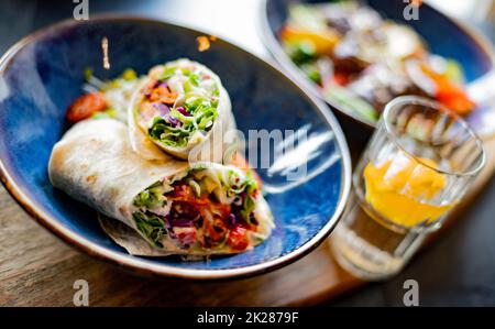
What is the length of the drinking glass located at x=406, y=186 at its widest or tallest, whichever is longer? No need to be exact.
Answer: About 0.10m.
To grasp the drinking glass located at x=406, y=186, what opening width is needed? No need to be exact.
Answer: About 0.05m.
